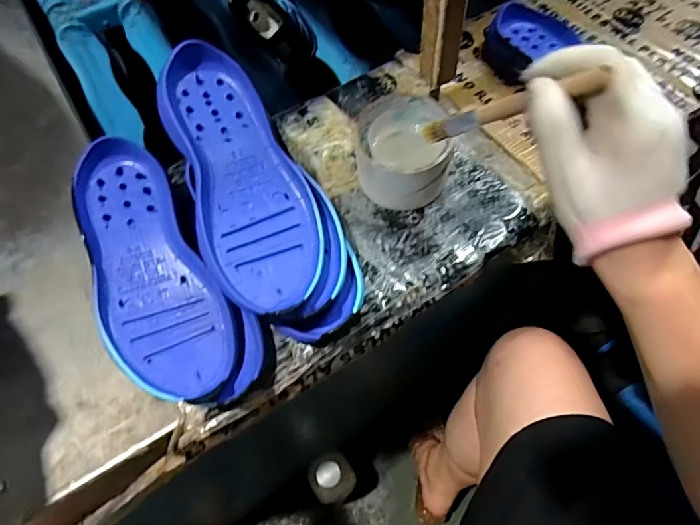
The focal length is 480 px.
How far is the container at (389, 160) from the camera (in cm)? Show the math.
Edge pixels: (404, 94), (404, 210)
True size ≈ 9.8 cm
Size in the image = 210 - 94 = 116 px
Distance from the camera = focal length × true size / size in the image = 480 × 9.8 / 116 = 40.6 cm
